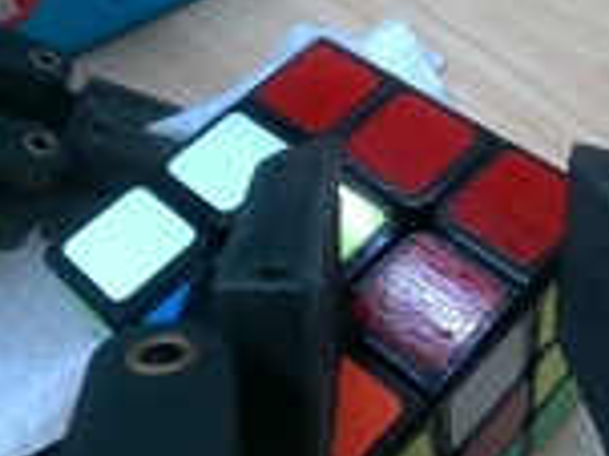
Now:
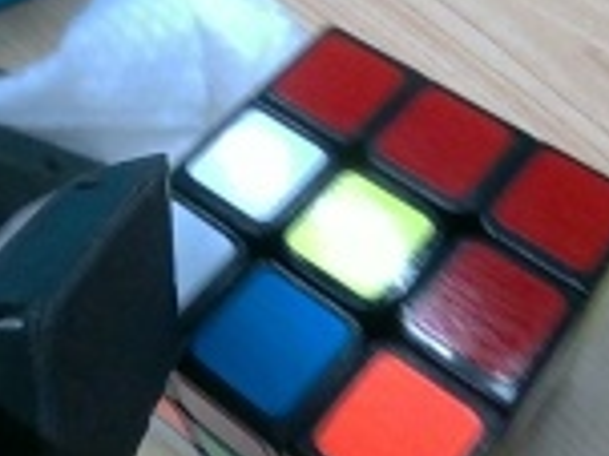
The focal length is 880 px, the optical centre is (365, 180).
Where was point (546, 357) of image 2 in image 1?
[483, 347]
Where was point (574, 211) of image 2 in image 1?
[526, 206]
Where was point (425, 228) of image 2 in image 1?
[381, 221]
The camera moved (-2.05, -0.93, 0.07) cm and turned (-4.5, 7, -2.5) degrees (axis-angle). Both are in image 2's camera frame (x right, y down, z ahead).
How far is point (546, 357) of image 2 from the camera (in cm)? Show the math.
In image 1: (483, 347)
Lens distortion: small
With the camera's turn undone = (483, 347) rotated by (4.5, -7, 2.5) degrees = (368, 278)
Disparity in x = 368 - 546 = -178 px
Pixels from centre = 368 - 365 = 3 px
Depth = (focal length * move right - pixels from centre * move ahead) / disparity = (880 * (-2.05) - 3 * 0.07) / (-178) = (-1804 - 0.21) / (-178) = -1804.21 / (-178) = 10.1 cm
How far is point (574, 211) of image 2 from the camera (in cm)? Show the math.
In image 1: (526, 206)
Lens distortion: small
With the camera's turn undone = (526, 206) rotated by (4.5, -7, 2.5) degrees = (417, 141)
Disparity in x = 417 - 574 = -157 px
Pixels from centre = 417 - 365 = 52 px
Depth = (focal length * move right - pixels from centre * move ahead) / disparity = (880 * (-2.05) - 52 * 0.07) / (-157) = (-1804 - 3.64) / (-157) = -1807.64 / (-157) = 11.5 cm
